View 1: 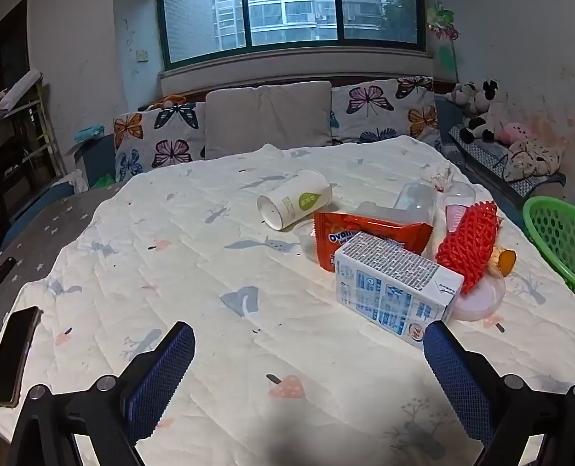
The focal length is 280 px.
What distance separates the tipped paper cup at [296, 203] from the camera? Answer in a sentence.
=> From the lens, the tipped paper cup at [296, 203] is about 0.364m away.
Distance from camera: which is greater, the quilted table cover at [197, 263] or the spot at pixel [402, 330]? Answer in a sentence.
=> Of the quilted table cover at [197, 263] and the spot at pixel [402, 330], the camera is farther from the quilted table cover at [197, 263].
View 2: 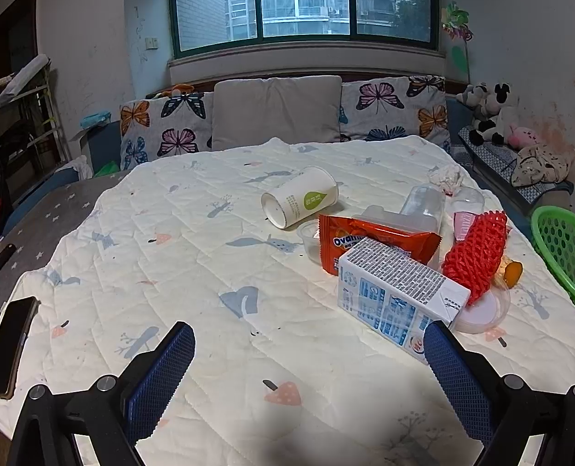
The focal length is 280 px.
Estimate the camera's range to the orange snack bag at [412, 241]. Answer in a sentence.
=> From the viewpoint of this photo, the orange snack bag at [412, 241] is 0.221m away.
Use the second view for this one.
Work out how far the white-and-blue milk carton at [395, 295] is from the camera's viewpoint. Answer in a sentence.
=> From where the picture was taken, the white-and-blue milk carton at [395, 295] is about 0.197m away.
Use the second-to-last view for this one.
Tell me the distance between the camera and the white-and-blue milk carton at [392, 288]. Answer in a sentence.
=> Relative to the camera, the white-and-blue milk carton at [392, 288] sits at a depth of 0.206m.
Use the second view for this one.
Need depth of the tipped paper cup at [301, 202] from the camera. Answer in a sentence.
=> The tipped paper cup at [301, 202] is at a depth of 0.355m.
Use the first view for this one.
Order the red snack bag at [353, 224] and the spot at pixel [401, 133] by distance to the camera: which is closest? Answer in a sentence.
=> The nearer to the camera, of the red snack bag at [353, 224] and the spot at pixel [401, 133], is the red snack bag at [353, 224].
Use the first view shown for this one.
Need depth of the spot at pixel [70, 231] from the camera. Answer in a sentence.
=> From where the picture was taken, the spot at pixel [70, 231] is about 0.503m away.
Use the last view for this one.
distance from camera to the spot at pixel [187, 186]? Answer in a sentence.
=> By my estimate, the spot at pixel [187, 186] is 0.524m from the camera.
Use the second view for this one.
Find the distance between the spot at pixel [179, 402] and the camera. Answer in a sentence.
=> By my estimate, the spot at pixel [179, 402] is 0.194m from the camera.
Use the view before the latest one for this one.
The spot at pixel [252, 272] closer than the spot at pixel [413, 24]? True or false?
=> True.
